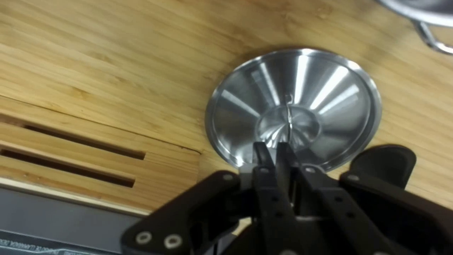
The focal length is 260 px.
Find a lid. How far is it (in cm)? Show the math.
Pixel: (307, 89)
Opposite edges: (206, 111), (380, 109)
Span in pixels = √((380 − 206)² + (111 − 109)²) = 174 px
Actual span ≈ 12.0 cm
Distance = focal length × actual span / span in pixels = 260 × 12.0 / 174 = 17.9 cm
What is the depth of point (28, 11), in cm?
15.7
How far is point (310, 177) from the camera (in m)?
0.121
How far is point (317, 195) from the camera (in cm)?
10.2
